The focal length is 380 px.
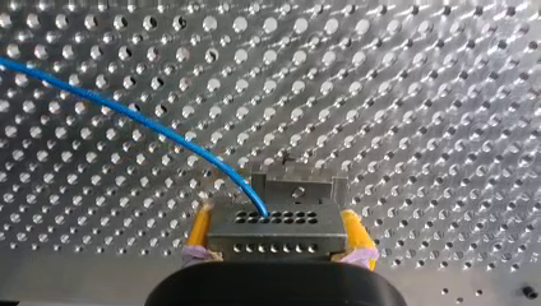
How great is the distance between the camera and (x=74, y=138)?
29.8 centimetres

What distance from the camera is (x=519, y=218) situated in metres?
0.31

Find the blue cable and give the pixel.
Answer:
[129,115]

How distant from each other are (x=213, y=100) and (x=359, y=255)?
0.19 metres

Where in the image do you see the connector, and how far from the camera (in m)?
(277, 237), 0.117 m

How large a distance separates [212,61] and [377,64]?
0.369ft

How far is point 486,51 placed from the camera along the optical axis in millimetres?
253

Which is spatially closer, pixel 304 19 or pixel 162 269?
pixel 304 19

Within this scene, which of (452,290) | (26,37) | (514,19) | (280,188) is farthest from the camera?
(452,290)

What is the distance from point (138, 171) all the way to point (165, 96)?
69mm

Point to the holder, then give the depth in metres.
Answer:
(300, 188), 0.175 metres

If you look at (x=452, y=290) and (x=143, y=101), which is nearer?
(x=143, y=101)

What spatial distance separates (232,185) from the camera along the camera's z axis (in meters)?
0.31

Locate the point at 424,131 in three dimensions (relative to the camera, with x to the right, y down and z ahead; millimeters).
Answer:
(111, -23, 282)

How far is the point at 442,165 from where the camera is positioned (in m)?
0.29

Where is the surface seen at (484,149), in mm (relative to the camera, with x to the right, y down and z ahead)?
(156, -10, 284)

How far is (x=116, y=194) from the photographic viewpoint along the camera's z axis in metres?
0.32

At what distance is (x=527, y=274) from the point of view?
0.33 m

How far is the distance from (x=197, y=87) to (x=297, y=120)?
7.6 centimetres

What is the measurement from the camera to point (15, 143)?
302 mm
